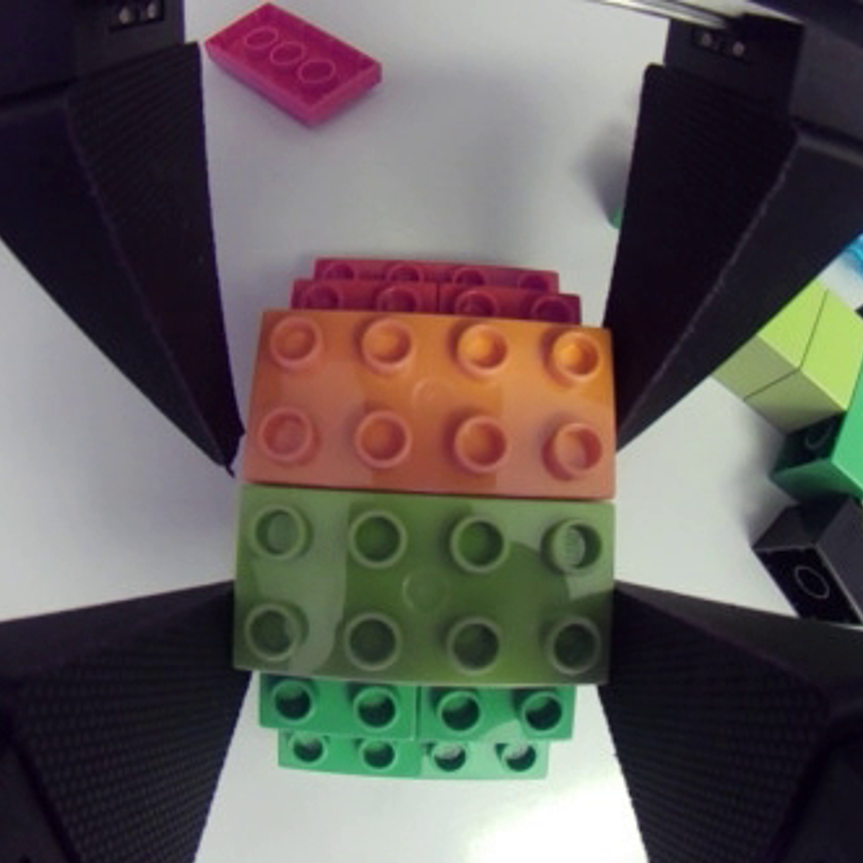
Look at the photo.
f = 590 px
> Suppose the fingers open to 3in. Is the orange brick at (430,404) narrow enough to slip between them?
yes
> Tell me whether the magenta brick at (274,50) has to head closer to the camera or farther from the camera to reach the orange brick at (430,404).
closer
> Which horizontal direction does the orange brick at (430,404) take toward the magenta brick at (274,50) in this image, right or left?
left
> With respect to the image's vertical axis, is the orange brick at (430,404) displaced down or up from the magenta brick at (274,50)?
down
